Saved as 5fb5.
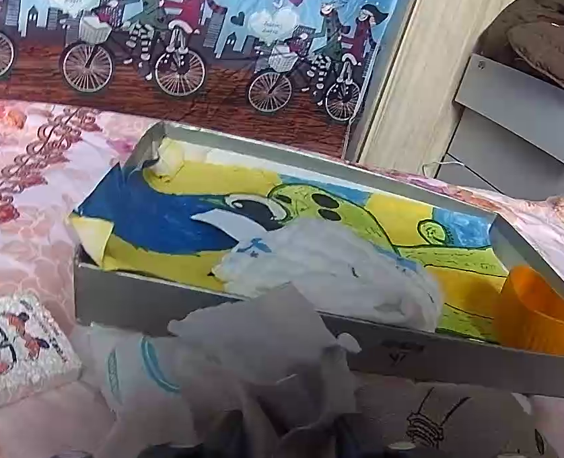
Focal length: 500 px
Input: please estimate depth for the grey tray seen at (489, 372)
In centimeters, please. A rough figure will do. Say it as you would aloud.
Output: twenty-eight centimetres
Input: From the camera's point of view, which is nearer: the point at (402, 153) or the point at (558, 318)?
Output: the point at (558, 318)
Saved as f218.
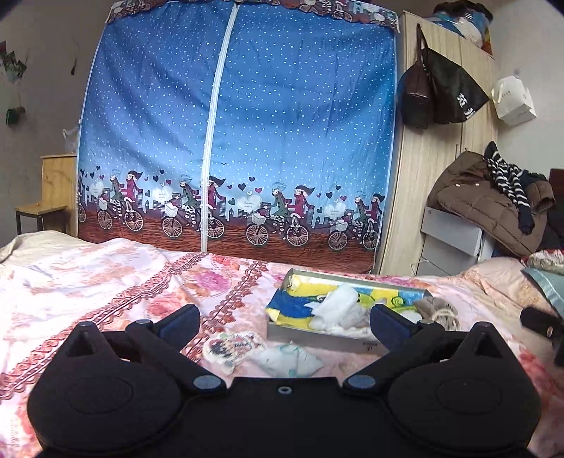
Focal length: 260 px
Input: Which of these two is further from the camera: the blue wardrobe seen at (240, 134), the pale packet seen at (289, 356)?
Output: the blue wardrobe
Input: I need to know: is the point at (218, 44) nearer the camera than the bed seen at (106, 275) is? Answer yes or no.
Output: no
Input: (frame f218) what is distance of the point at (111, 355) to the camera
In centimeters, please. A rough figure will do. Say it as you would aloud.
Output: seven centimetres
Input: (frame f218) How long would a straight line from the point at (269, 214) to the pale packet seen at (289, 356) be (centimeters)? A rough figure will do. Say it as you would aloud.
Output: ninety centimetres
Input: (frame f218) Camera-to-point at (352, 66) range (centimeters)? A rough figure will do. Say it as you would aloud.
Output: one hundred five centimetres
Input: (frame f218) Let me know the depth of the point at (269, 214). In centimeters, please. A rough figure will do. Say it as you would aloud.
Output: one hundred twenty centimetres
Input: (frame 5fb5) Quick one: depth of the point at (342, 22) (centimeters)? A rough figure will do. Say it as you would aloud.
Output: one hundred nine centimetres
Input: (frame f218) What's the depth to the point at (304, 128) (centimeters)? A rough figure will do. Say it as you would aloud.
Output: one hundred twelve centimetres
